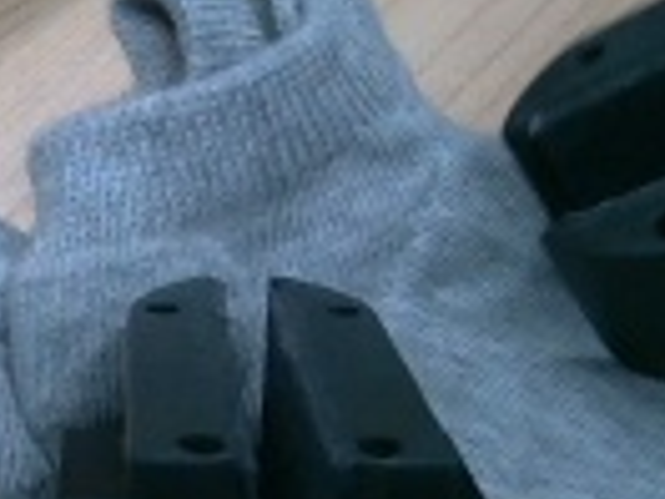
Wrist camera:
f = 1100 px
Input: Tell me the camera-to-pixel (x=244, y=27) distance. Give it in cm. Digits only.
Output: 10.2
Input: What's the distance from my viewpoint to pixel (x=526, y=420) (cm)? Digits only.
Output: 9.5
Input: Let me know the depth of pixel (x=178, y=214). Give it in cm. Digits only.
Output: 9.7
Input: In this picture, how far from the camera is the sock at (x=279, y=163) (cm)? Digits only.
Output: 9.9
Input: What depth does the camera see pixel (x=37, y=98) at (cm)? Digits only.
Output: 15.1
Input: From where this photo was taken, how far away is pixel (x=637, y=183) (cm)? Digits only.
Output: 12.0
